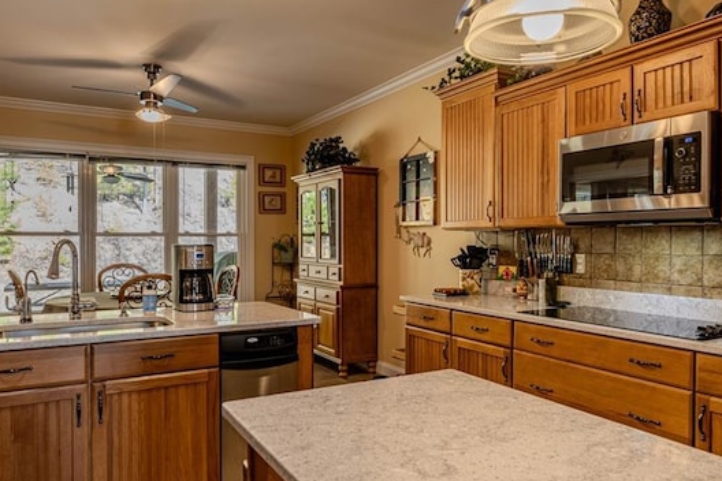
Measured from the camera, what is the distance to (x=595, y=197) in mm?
2666

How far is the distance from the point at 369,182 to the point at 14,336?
11.1 feet

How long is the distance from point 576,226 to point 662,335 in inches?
34.2

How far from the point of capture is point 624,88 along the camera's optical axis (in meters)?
2.57

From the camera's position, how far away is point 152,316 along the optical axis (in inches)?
103

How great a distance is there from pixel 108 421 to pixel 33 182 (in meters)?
4.22

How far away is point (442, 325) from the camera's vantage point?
3.31 metres

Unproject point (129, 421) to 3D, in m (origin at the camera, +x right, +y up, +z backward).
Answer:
(-0.97, -0.76, -2.22)

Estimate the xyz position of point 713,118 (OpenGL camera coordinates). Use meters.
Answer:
(1.44, 0.50, -2.21)

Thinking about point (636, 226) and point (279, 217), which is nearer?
point (636, 226)

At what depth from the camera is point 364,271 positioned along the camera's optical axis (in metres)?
5.03

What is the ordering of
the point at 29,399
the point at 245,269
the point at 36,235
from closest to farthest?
the point at 29,399 → the point at 36,235 → the point at 245,269

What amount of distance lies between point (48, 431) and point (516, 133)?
280 cm

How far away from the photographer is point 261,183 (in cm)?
660

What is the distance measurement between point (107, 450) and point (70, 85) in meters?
3.84

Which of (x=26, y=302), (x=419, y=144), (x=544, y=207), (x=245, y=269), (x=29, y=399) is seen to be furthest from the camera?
(x=245, y=269)

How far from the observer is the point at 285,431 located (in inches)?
44.0

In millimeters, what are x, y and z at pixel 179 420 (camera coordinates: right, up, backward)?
(-794, -788, -2320)

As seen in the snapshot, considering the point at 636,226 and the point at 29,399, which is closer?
the point at 29,399

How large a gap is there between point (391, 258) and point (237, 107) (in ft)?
7.74

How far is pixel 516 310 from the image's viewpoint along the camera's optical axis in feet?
9.41

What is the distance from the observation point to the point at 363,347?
196 inches

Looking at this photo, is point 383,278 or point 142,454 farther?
point 383,278
